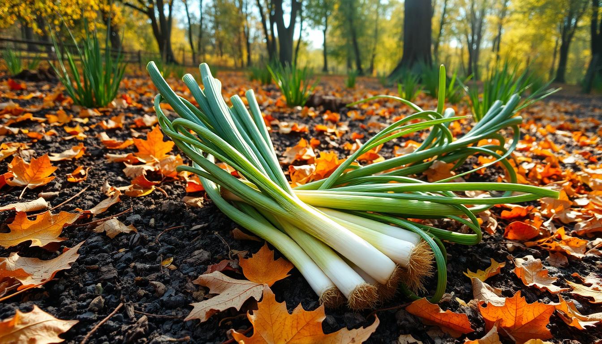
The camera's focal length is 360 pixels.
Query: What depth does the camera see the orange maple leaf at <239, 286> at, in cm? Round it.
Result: The camera is separated from the orange maple leaf at <239, 286> by 39 cm.
